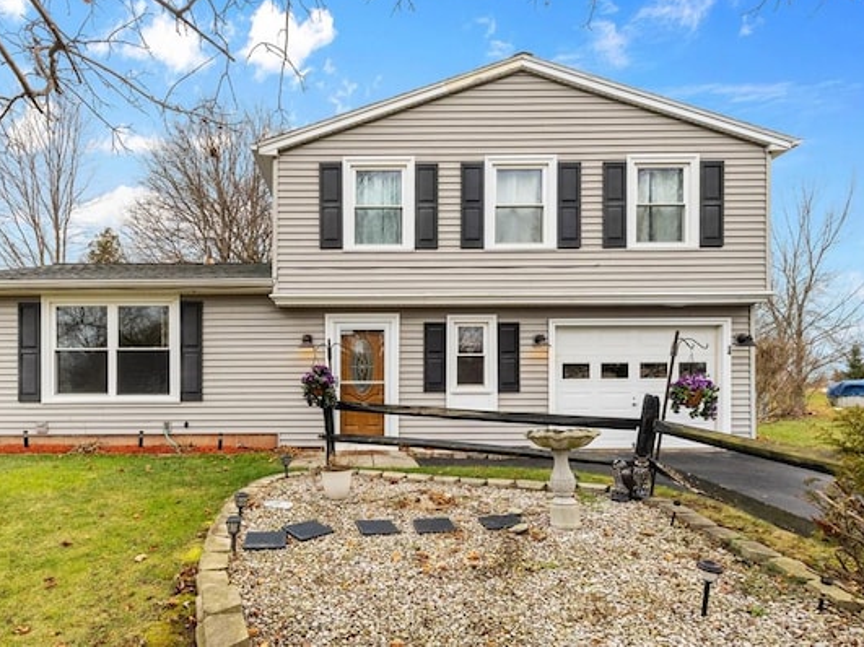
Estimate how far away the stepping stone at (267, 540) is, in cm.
407.4
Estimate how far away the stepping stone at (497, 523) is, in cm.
453.1
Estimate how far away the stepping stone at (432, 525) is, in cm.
443.8
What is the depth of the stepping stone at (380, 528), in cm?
440.2
